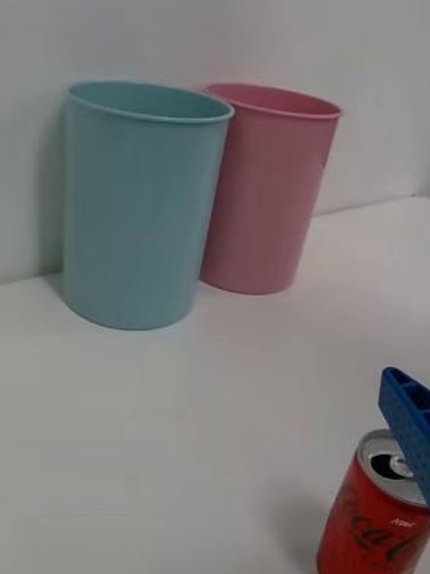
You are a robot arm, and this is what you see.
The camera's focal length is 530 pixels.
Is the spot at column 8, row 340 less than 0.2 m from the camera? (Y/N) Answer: N
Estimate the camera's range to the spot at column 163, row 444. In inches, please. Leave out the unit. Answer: 16.9
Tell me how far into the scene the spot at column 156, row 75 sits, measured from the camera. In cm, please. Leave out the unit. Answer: 57.8
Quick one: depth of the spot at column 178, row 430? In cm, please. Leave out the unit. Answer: 44.5
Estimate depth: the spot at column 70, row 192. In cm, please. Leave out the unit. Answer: 50.3
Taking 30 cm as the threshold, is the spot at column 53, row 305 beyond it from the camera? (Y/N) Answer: Y
